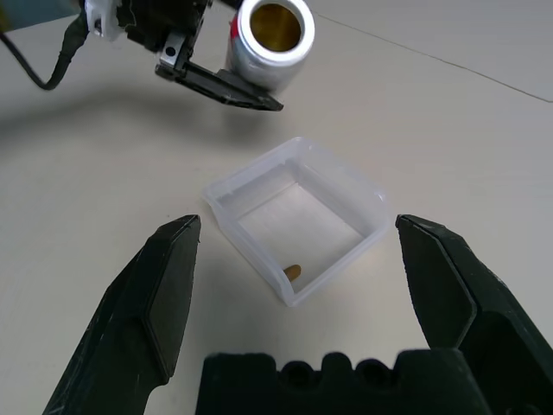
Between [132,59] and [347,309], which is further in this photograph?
[132,59]

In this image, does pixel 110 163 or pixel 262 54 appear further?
pixel 110 163

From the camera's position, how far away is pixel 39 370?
220 millimetres

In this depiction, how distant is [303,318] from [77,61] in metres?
0.552

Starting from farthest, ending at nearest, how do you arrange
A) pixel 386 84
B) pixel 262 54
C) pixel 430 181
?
pixel 386 84, pixel 430 181, pixel 262 54

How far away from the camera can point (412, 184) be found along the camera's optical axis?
1.032 ft

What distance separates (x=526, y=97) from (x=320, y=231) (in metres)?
0.320

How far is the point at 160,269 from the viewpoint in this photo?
88mm

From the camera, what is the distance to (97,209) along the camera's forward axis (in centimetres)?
31.7

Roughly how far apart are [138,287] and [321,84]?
1.377 feet

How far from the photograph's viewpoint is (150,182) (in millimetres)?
337

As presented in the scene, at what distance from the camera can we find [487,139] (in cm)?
35.2

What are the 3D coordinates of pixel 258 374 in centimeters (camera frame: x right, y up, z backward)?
(-0.2, -3.0, -6.0)

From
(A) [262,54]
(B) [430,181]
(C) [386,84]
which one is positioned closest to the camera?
(A) [262,54]

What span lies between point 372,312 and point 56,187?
319 millimetres

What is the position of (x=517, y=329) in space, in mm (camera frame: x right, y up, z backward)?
(51, -26, -71)

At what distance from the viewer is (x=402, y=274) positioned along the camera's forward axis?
255 mm

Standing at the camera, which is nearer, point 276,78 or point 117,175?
point 276,78

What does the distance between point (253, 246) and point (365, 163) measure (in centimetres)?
15.0

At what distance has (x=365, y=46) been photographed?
20.51 inches

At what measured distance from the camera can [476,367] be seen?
0.081 metres

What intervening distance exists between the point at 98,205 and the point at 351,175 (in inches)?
9.22

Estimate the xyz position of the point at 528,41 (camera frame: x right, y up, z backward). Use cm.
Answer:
(37.2, 24.0, -49.4)
